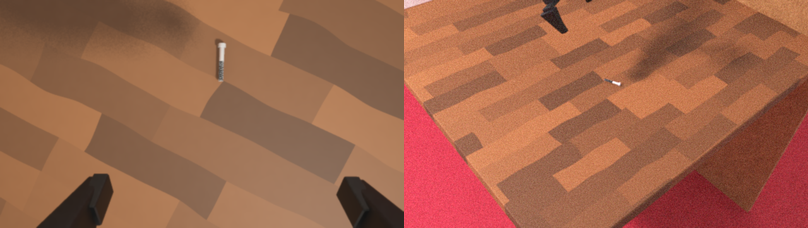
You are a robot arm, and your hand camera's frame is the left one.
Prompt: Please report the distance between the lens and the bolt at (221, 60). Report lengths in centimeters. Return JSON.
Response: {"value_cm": 25.1}

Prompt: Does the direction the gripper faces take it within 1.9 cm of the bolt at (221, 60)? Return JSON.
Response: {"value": true}

